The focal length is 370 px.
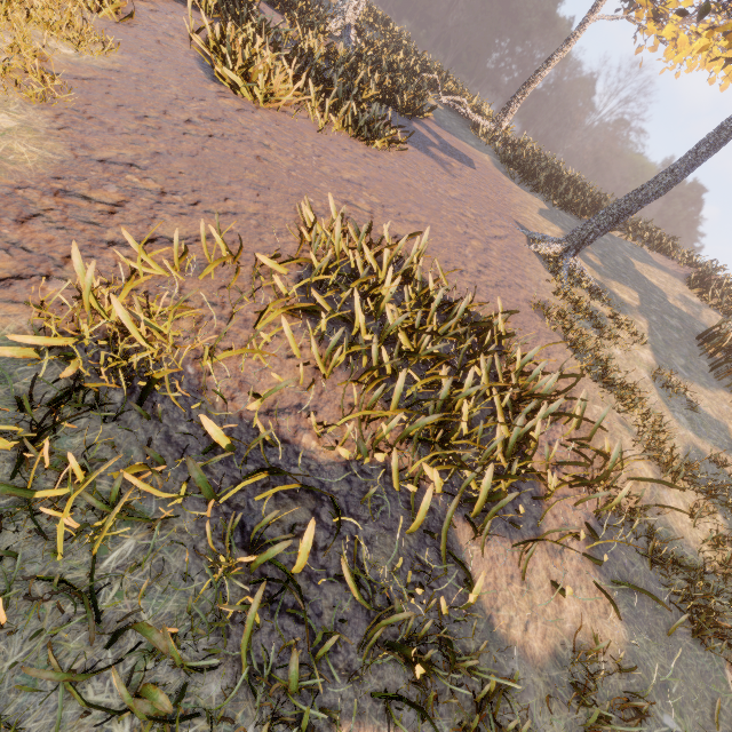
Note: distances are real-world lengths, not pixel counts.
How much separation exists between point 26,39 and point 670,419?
1573 cm

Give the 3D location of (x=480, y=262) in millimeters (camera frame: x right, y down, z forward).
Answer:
(3060, -2755, 9742)

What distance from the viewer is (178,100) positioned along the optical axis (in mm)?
7797

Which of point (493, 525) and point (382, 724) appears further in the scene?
point (493, 525)

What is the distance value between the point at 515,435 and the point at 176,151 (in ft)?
24.4

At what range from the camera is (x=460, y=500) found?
13.7ft

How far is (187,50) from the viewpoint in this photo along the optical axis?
9359mm

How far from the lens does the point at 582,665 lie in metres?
3.83

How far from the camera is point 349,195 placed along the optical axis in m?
8.48

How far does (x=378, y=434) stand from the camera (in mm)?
4203

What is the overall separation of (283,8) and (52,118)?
1759 centimetres

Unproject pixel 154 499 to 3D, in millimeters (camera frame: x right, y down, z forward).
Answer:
(-1727, 1091, 2996)

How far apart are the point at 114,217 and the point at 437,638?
20.5 feet

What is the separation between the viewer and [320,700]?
2.73 metres

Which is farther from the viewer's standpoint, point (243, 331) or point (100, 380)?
point (243, 331)

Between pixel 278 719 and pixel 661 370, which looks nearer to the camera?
pixel 278 719

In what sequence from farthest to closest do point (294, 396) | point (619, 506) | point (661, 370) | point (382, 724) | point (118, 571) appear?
point (661, 370) > point (619, 506) > point (294, 396) > point (382, 724) > point (118, 571)

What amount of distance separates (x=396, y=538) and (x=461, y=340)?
3403 mm

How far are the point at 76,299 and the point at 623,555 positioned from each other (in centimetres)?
766

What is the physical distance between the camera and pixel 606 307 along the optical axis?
12023 millimetres

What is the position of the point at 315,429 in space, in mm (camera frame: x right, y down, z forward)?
(-545, 680, 3922)

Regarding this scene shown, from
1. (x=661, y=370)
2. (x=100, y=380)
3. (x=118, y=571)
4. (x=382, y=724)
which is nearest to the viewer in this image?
(x=118, y=571)

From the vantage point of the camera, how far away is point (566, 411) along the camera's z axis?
6383 millimetres
